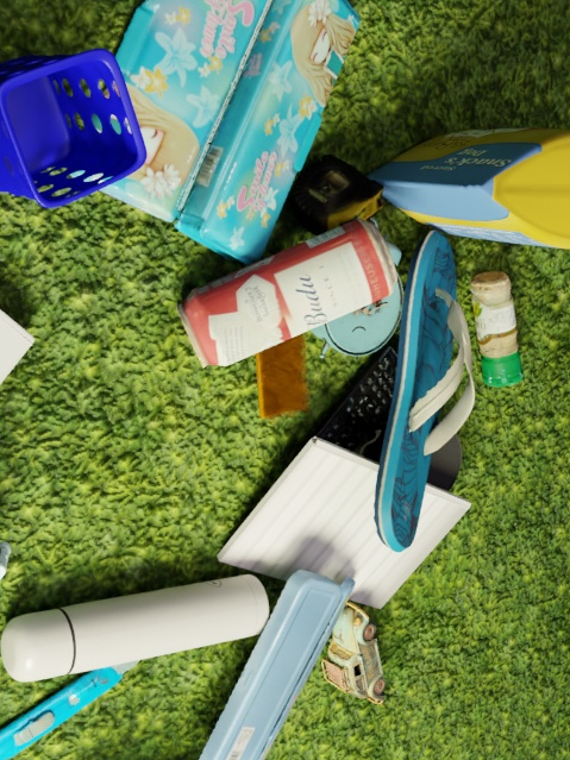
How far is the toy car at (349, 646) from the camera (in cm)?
103.8
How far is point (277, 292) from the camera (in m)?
0.834
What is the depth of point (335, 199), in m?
0.886
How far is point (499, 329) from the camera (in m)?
1.045
